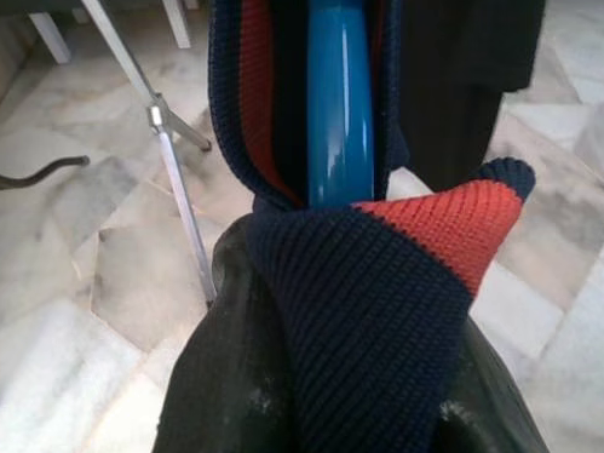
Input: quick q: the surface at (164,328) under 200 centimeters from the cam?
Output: yes
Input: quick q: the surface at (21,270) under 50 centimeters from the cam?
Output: no
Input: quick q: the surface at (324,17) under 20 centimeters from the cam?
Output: yes
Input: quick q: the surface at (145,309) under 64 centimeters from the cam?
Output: no
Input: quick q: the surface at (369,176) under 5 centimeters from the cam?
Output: no
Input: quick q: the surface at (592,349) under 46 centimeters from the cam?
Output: no
